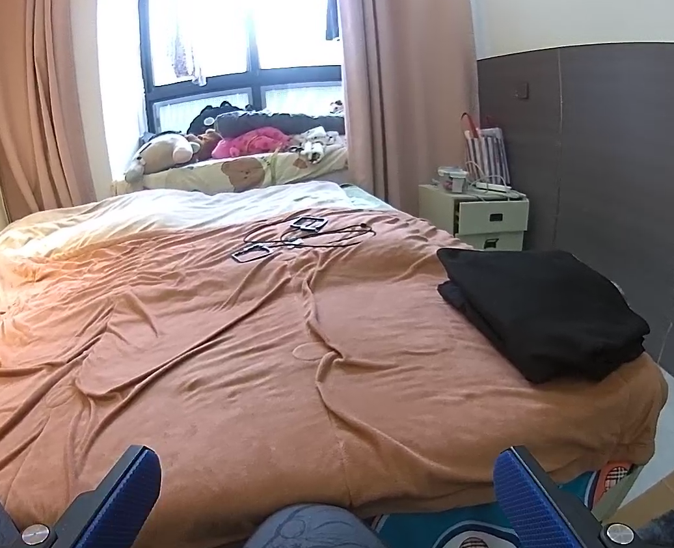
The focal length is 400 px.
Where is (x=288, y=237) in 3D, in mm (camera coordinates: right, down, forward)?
(-108, -82, 934)

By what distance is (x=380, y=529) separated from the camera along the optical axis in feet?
1.097

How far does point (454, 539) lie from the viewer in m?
0.354

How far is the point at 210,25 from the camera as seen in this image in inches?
74.16

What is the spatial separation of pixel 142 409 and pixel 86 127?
1741mm

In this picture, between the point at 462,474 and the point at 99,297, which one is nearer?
the point at 462,474

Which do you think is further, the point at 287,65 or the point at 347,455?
the point at 287,65

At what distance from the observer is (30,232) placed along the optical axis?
3.838 ft

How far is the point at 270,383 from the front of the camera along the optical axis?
0.427 metres

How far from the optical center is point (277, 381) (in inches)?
16.94

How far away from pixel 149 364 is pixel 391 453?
319 millimetres

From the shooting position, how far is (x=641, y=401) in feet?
1.326

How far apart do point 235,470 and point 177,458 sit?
0.057m

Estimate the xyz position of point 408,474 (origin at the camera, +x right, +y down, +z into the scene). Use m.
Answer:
(0.062, 0.168, 0.320)

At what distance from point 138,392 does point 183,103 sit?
82.86 inches

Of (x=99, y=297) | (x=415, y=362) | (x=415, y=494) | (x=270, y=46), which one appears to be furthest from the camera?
(x=270, y=46)

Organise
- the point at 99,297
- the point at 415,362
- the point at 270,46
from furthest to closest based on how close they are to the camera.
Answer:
the point at 270,46
the point at 99,297
the point at 415,362

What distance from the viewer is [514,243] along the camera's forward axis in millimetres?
1885

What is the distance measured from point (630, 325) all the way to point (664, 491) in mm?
577

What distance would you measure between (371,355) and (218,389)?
6.95 inches

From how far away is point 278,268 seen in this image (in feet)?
2.420

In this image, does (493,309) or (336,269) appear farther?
(336,269)

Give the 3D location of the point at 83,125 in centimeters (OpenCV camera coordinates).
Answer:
(-114.2, -73.1, 157.9)
